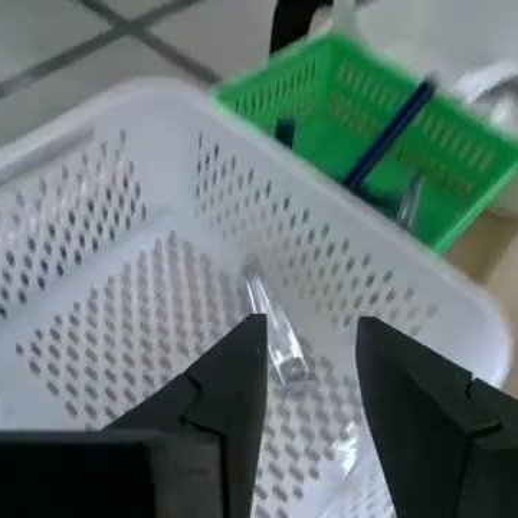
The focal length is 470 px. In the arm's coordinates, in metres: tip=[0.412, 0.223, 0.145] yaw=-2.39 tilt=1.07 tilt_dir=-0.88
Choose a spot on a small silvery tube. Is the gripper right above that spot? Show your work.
Small silvery tube: pixel (278, 338)
Where the gripper would land: (266, 489)
Gap right in the picture: about 0.005 m
Gap up in the picture: about 0.069 m
Picture right, in the arm's axes = (cos(yaw), sin(yaw)) = (cos(-2.39), sin(-2.39)) = (-0.731, -0.683)
Picture up, in the arm's axes = (-sin(yaw), cos(yaw)) = (0.683, -0.731)
Move = gap right * picture right + gap up * picture up = 0.005 * (-0.731, -0.683) + 0.069 * (0.683, -0.731) = (0.043, -0.054) m
Target = tip + move = (0.412, 0.223) + (0.043, -0.054) = (0.455, 0.169) m
Length of the move = sqrt(0.043^2 + (-0.054)^2) = 0.069 m
Lined up (within 0.02 m)? 0.069 >= 0.02, so no
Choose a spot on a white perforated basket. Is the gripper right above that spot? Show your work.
White perforated basket: pixel (66, 274)
Where the gripper would land: (266, 489)
Gap right in the picture: about -0.106 m
Gap up in the picture: about 0.096 m
Picture right, in the arm's axes = (cos(yaw), sin(yaw)) = (cos(-2.39), sin(-2.39)) = (-0.731, -0.683)
Picture up, in the arm's axes = (-sin(yaw), cos(yaw)) = (0.683, -0.731)
Move = gap right * picture right + gap up * picture up = -0.106 * (-0.731, -0.683) + 0.096 * (0.683, -0.731) = (0.143, 0.002) m
Target = tip + move = (0.412, 0.223) + (0.143, 0.002) = (0.555, 0.225) m
Length of the move = sqrt(0.143^2 + 0.002^2) = 0.143 m
Lined up (within 0.02 m)? 0.143 >= 0.02, so no
